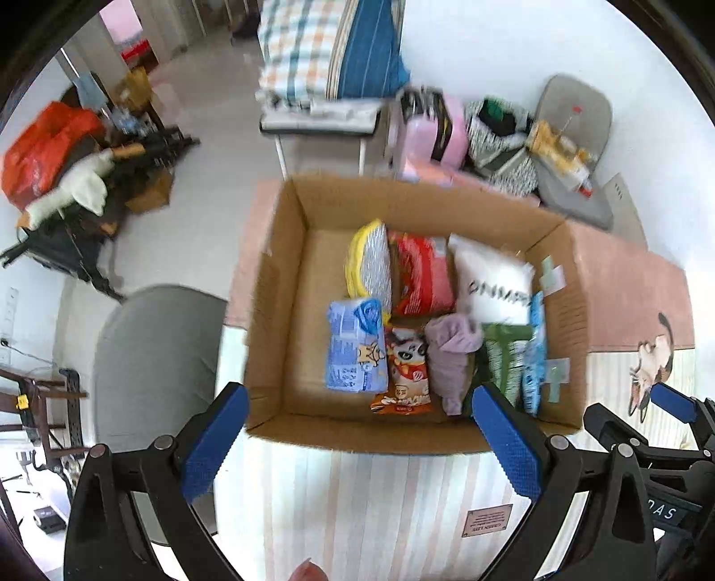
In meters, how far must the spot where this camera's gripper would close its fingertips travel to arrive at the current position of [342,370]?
0.13

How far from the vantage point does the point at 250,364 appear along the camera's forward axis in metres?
0.22

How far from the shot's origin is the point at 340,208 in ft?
1.03

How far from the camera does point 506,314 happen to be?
278 millimetres

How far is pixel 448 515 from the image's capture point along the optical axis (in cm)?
27.3

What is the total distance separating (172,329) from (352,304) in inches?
9.33

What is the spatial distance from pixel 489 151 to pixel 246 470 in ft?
3.65

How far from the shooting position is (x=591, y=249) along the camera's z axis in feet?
1.23

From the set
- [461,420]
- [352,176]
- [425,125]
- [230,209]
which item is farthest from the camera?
[230,209]

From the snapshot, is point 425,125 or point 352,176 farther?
point 425,125

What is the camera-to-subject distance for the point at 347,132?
0.81 metres

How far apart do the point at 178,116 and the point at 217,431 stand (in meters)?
2.53

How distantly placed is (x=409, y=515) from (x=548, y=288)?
351 millimetres

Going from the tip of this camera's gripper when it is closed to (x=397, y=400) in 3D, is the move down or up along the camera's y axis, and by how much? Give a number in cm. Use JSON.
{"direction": "down", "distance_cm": 6.3}

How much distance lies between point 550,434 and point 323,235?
36.8 cm

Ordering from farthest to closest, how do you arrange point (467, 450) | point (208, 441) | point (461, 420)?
1. point (461, 420)
2. point (467, 450)
3. point (208, 441)

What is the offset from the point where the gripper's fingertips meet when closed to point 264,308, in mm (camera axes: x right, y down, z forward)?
(-90, -30, 119)

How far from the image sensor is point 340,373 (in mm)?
256

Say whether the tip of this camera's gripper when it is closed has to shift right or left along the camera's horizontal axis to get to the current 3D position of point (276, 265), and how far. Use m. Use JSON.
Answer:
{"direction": "left", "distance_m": 0.085}

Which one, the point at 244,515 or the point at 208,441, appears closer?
the point at 208,441

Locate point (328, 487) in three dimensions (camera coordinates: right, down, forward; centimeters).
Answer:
(-3.9, 23.1, 28.5)

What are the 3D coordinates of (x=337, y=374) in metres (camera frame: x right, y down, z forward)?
(-0.022, 0.069, 0.259)

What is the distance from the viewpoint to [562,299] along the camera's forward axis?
270mm

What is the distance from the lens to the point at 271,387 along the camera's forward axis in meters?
0.27

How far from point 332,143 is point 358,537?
1590 mm

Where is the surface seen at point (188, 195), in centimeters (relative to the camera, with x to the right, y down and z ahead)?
(-96.1, -60.4, 123.2)

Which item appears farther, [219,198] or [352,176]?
[219,198]
